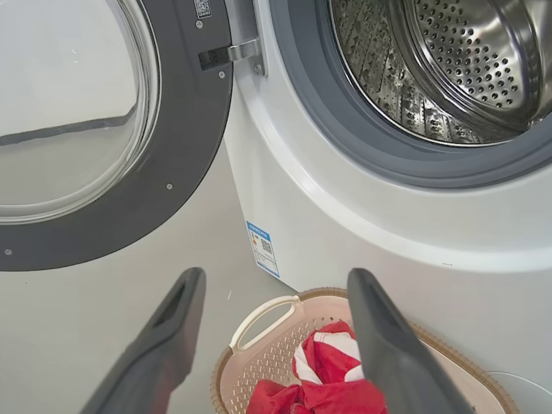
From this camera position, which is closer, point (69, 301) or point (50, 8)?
point (50, 8)

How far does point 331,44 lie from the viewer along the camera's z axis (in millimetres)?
479

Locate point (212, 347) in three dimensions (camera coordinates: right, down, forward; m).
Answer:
(-0.115, 0.253, 0.618)

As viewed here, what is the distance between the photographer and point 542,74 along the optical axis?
1.871 ft

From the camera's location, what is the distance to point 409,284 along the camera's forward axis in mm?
428

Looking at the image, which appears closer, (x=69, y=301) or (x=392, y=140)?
(x=392, y=140)

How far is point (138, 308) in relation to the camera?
28.85 inches

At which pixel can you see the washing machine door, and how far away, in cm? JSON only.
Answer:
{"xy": [9, 104], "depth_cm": 37.1}

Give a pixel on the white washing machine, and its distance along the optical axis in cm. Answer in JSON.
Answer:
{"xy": [528, 235], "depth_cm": 31.2}

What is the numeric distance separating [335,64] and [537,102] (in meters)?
0.350

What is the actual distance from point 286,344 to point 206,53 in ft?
1.279

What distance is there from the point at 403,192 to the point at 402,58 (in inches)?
15.59

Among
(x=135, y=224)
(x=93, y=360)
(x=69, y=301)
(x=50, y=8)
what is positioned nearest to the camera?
(x=50, y=8)

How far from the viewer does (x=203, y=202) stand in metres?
1.067

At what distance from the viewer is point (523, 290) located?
31.9 centimetres

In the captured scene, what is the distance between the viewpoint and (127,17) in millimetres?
389

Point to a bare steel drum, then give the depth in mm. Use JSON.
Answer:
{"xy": [455, 37], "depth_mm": 634}

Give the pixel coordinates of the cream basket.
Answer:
[251, 322]

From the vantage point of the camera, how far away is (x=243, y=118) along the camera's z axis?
1.737 ft

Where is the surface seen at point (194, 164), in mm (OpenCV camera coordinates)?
(-108, -55, 482)

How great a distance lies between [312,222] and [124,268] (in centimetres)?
56.6
